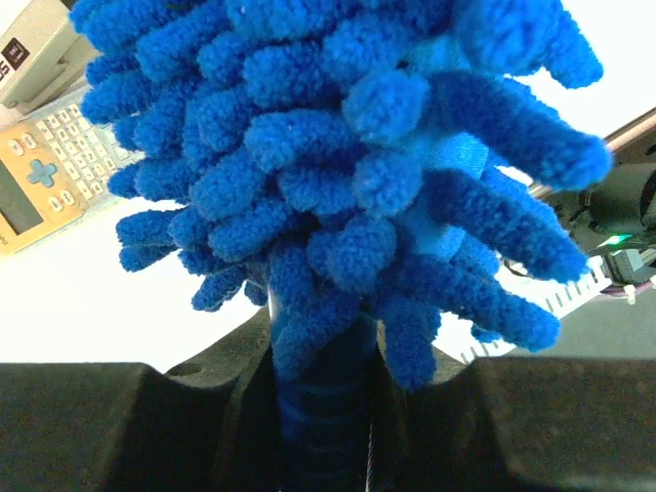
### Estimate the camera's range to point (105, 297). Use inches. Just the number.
12.9

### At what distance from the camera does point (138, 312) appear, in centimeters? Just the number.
33.4

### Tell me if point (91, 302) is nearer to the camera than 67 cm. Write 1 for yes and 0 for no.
1

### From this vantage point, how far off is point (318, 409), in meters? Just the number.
0.089

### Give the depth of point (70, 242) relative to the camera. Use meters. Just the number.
0.317

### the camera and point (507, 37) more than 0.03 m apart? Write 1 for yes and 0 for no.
1

